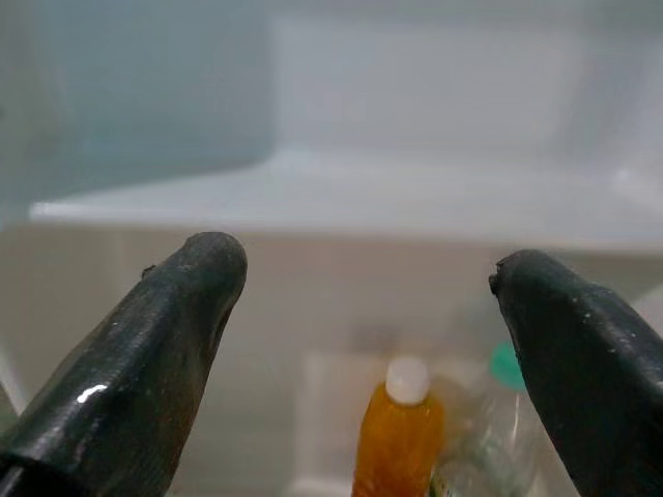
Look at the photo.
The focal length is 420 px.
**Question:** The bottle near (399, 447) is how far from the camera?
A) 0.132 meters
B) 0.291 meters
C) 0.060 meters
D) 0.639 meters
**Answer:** B)

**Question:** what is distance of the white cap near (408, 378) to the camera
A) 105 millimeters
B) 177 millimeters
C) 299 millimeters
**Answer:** C)

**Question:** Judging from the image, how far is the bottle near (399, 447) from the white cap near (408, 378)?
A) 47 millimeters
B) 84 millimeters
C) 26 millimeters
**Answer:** A)

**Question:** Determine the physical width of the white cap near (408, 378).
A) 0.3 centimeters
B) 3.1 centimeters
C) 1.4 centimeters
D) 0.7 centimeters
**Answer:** B)

